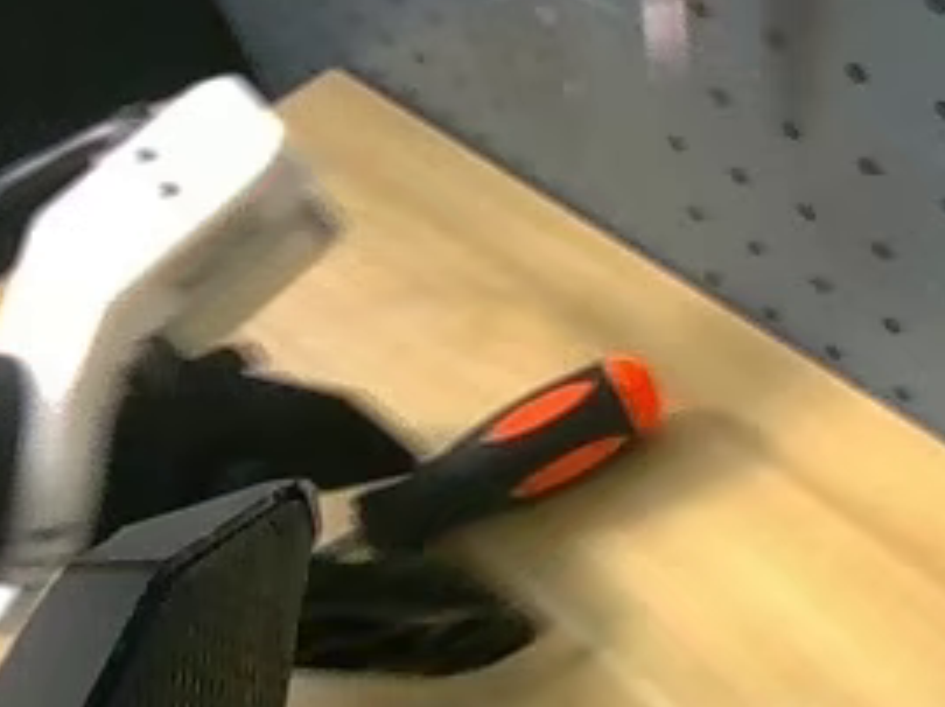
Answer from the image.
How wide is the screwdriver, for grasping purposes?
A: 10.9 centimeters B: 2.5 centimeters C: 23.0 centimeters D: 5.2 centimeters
B: 2.5 centimeters
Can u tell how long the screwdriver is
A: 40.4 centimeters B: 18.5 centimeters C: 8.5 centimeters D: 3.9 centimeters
C: 8.5 centimeters
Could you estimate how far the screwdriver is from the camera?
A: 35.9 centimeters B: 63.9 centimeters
A: 35.9 centimeters
